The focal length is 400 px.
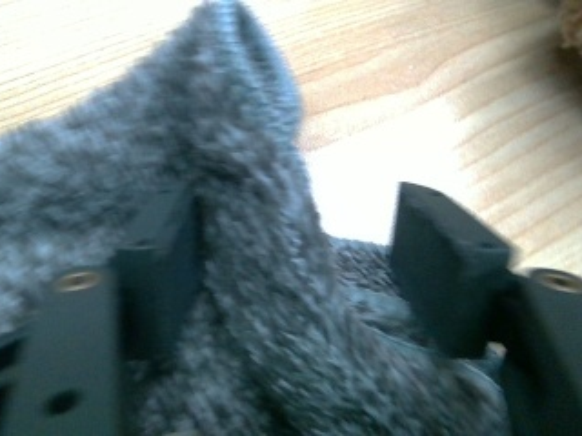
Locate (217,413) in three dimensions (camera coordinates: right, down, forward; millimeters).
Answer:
(-16, 43, 85)

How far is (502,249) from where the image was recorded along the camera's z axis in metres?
0.07

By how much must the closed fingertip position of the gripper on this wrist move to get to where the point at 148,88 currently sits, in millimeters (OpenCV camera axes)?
(-39, -32, 0)

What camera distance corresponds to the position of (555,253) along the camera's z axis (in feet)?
0.40

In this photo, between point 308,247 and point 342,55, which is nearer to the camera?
point 308,247

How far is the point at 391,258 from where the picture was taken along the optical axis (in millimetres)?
98

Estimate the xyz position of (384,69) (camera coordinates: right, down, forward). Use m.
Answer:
(0.033, -0.053, 0.142)

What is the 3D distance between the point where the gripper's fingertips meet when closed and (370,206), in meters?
0.03

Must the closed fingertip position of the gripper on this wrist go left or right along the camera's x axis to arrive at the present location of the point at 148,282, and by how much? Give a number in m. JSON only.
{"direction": "left", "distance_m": 0.025}

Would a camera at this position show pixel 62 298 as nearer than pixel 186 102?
Yes

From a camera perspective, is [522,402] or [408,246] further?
[408,246]

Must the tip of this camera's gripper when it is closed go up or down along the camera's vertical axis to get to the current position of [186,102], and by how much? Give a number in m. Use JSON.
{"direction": "up", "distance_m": 0.025}

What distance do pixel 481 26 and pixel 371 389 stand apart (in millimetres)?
141

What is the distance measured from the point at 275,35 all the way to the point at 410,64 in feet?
0.16

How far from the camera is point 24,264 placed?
0.310 feet

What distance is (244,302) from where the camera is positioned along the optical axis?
90mm

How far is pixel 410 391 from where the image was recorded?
0.272 feet

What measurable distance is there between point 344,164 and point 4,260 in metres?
0.10

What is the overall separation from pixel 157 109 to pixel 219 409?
0.08 m

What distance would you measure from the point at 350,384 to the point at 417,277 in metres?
0.03

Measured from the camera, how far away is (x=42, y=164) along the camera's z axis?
100 mm

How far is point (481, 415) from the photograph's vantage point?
0.08 m

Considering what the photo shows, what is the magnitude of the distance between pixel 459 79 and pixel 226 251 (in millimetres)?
107

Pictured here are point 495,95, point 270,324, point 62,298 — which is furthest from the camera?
point 495,95

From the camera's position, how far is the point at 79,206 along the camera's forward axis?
10.0 centimetres

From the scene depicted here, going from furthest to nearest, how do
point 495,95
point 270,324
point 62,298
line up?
point 495,95
point 270,324
point 62,298

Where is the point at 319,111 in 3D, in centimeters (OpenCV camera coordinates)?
(0.9, -3.6, 13.4)
